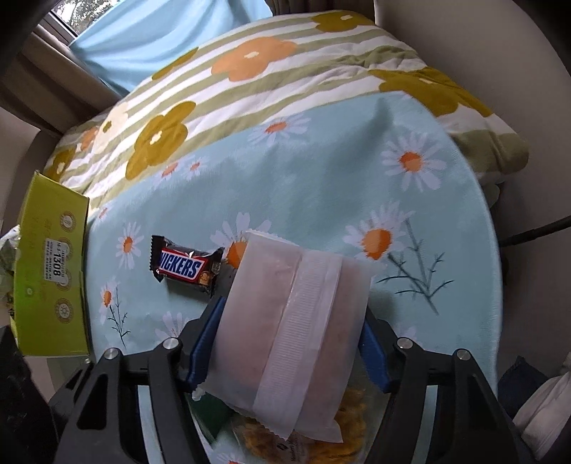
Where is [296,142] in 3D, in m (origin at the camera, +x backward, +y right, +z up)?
(-0.168, 0.009, 0.083)

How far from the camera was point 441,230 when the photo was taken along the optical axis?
0.396 ft

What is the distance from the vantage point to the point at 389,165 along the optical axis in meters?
0.143

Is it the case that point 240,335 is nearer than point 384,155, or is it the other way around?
point 240,335

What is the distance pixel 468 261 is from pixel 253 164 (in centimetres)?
17.6

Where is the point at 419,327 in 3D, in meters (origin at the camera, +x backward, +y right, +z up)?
(-0.113, 0.085, -0.053)

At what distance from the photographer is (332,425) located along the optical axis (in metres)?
0.078

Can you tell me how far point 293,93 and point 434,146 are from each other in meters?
0.406

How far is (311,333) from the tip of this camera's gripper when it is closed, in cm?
4.1

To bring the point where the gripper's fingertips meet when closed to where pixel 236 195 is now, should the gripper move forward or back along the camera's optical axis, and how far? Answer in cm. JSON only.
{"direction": "forward", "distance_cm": 4.0}

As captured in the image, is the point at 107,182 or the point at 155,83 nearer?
the point at 107,182

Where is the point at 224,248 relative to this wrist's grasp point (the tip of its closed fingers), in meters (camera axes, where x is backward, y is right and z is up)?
(-0.031, -0.047, 0.033)

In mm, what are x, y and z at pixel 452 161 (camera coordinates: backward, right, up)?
(-116, 120, 58)

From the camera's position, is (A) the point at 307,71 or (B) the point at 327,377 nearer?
(B) the point at 327,377

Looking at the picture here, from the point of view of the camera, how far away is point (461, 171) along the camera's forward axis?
0.361 ft

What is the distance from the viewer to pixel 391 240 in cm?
13.1

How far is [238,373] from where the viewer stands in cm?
8.5

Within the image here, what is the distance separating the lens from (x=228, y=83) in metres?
0.488

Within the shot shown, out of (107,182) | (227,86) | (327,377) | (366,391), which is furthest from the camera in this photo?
(107,182)

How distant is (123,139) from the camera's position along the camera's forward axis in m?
0.590

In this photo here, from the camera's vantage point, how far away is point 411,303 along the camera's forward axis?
0.390 feet

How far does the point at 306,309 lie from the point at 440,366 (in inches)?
2.53

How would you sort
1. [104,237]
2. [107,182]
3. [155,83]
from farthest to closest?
[155,83]
[107,182]
[104,237]

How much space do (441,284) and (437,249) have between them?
23 millimetres

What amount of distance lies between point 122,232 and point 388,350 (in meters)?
0.266

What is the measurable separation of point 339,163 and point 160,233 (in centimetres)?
16.7

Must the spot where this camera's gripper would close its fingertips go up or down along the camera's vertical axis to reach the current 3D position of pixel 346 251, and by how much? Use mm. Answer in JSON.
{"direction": "up", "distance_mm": 31}
